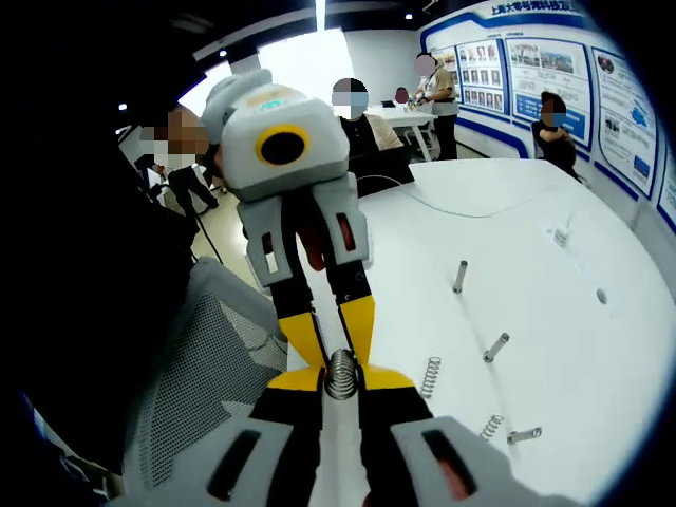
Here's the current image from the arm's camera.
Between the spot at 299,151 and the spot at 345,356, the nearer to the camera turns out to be the spot at 299,151.
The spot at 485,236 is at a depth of 38.8 cm.
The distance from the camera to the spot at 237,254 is 189.3 cm.
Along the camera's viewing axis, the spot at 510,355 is 21.5 cm out.
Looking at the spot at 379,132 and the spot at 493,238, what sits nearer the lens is the spot at 493,238.
